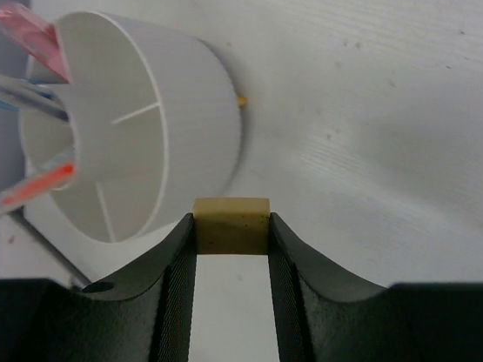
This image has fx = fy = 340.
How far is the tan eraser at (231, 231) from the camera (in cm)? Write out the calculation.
Real span ≈ 2.4 cm
Endpoints: (231, 254), (232, 197)
Span in the image = √((232 − 231)² + (254 − 197)²) = 57 px
Depth = focal length × real span / span in the image = 340 × 2.4 / 57 = 14.3 cm
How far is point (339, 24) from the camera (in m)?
0.208
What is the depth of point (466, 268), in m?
0.195
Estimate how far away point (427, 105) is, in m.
0.190
